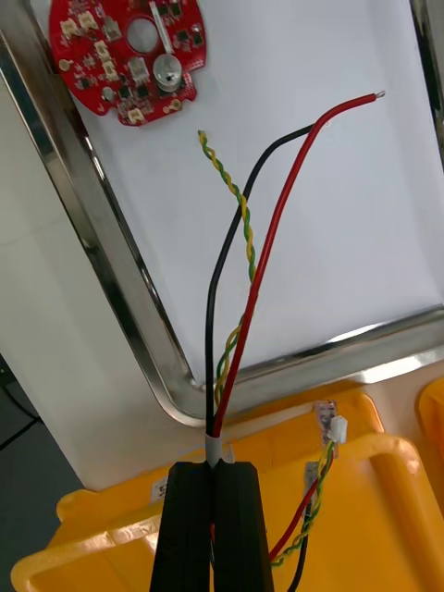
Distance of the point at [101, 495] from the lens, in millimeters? 318 millimeters
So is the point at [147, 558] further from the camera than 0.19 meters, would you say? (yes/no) yes
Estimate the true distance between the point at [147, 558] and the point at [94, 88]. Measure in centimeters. 39.4 centimeters
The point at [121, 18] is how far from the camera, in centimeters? 21.1 centimeters
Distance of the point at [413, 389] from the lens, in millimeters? 287 millimeters
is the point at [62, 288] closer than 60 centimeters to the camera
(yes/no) yes
